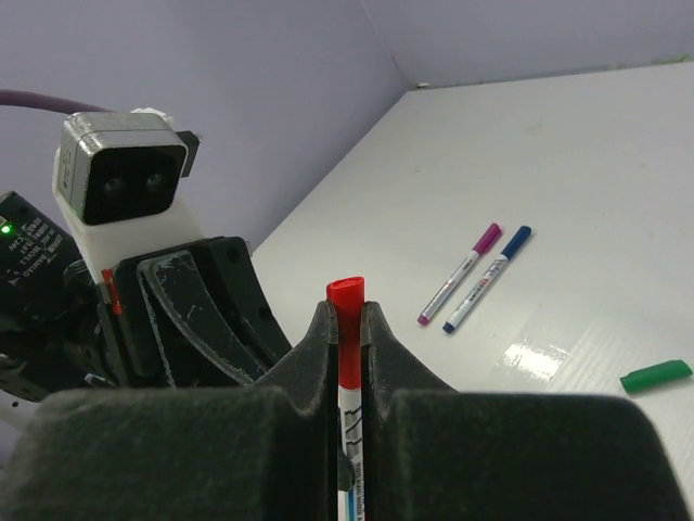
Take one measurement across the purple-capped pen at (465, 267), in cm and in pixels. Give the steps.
Physical span: about 13.8 cm
Opposite edges: (420, 324), (498, 226)
Span in pixels = sqrt((498 - 420)^2 + (324 - 226)^2) = 125 px
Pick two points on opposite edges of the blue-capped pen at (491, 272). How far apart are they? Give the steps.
Physical span: about 14.1 cm
Opposite edges: (445, 331), (528, 227)
Span in pixels = sqrt((528 - 445)^2 + (331 - 227)^2) = 133 px
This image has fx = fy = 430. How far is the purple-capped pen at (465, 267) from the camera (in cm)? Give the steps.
Distance from the camera = focal length * physical span / span in pixels = 430 * 13.8 / 125 = 47.5 cm
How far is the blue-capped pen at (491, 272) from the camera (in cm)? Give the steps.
Distance from the camera = focal length * physical span / span in pixels = 430 * 14.1 / 133 = 45.6 cm
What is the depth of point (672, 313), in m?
0.318
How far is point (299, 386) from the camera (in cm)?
7.8
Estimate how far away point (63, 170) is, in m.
0.165
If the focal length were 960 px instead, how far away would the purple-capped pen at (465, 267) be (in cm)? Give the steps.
Distance from the camera = focal length * physical span / span in pixels = 960 * 13.8 / 125 = 106.0 cm
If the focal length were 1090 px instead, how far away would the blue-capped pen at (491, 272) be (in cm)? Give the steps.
Distance from the camera = focal length * physical span / span in pixels = 1090 * 14.1 / 133 = 115.6 cm
